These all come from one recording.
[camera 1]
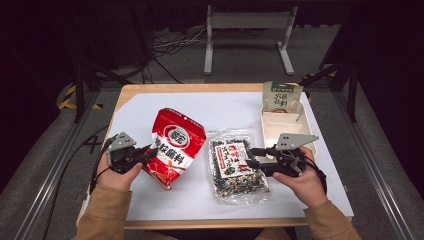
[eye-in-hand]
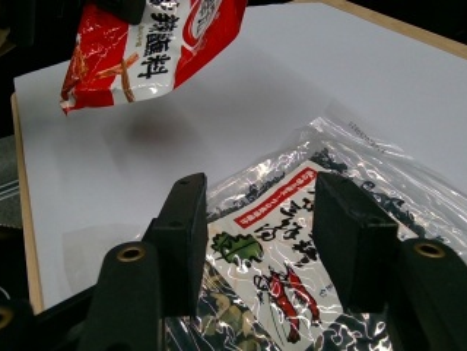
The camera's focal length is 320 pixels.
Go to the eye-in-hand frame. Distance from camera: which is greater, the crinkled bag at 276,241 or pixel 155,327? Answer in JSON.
{"answer": "crinkled bag at 276,241"}

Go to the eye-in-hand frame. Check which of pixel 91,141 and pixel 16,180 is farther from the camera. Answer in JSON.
{"answer": "pixel 16,180"}

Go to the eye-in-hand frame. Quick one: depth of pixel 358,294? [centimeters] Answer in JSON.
{"answer_cm": 7.5}

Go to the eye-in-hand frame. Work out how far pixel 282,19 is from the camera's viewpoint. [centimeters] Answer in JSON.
{"answer_cm": 51.5}

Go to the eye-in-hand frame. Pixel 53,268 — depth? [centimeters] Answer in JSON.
{"answer_cm": 24.1}

